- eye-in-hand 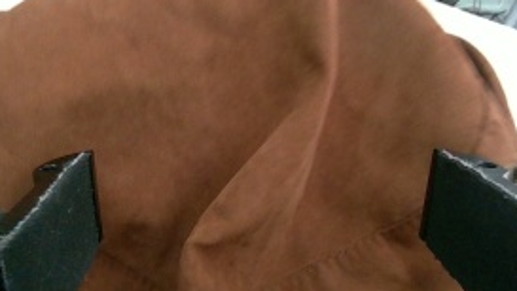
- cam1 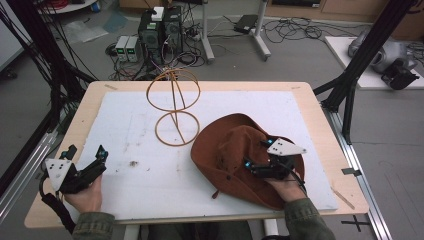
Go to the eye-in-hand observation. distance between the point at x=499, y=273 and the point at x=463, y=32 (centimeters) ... 33.9
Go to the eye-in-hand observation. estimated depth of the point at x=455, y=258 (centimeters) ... 9.3
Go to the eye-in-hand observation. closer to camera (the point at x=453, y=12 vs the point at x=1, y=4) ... point at x=1, y=4
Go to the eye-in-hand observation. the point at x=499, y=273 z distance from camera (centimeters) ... 8.1
